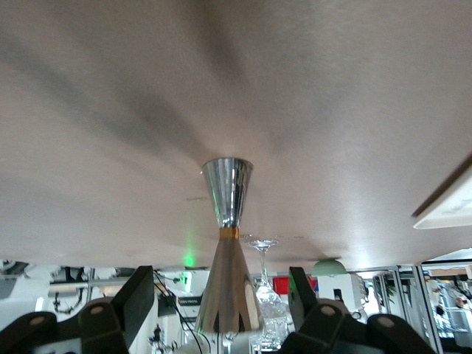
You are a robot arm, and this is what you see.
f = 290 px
Input: How far would the fingers have to move in a straight line to touch the shiny metal cone-shaped cup located at (230, 306)? (in mm) Tell me briefly.
Output: About 12 millimeters.
